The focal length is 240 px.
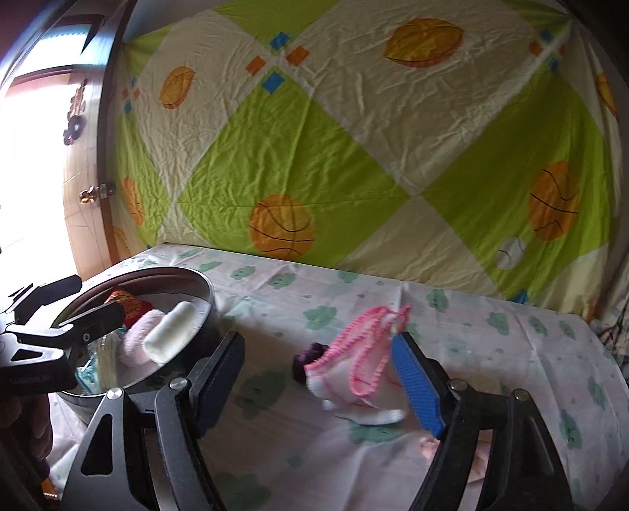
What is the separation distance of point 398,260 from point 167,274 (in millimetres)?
412

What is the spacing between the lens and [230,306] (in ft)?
1.197

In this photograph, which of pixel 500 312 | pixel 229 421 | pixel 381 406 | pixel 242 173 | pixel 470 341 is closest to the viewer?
pixel 381 406

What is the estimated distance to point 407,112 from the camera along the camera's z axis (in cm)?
30.6

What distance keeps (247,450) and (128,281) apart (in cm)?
33.1

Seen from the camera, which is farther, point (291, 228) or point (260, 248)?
point (260, 248)

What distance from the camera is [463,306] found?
14.36 inches

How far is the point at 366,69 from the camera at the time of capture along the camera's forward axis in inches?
11.45

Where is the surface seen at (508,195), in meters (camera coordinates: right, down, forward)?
(0.337, -0.133, 0.313)

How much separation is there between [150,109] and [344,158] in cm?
58.3

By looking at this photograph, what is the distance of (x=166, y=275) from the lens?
0.340m

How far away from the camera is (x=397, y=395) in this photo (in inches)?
6.52

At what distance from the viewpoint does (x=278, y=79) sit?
0.338 meters

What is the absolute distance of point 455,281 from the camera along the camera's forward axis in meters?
0.414

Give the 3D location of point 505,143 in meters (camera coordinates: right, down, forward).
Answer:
(0.315, -0.214, 0.270)

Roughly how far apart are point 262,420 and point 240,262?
392mm

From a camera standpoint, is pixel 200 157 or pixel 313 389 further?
pixel 200 157

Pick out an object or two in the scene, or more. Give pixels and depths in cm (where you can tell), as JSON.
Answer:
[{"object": "wooden door", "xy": [84, 165]}, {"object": "cloud-print tablecloth", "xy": [491, 337], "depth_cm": 28.3}]
